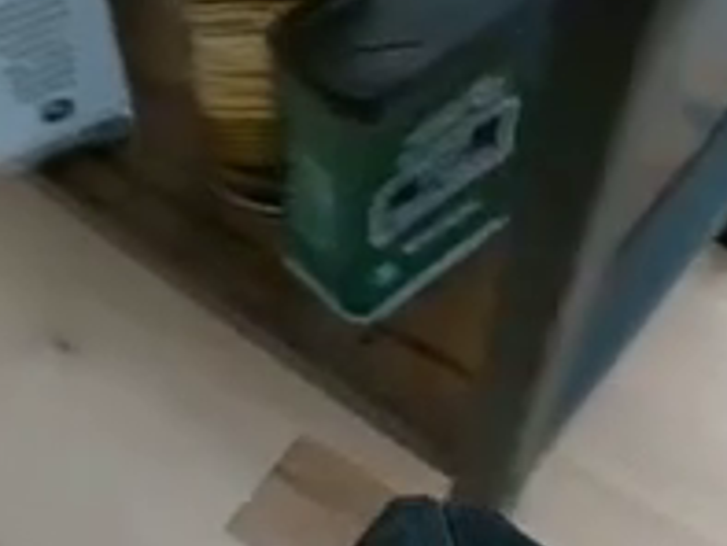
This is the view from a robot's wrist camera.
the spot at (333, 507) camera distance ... 0.393m.
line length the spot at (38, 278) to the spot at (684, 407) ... 0.237m.
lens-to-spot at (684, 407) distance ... 0.416m.
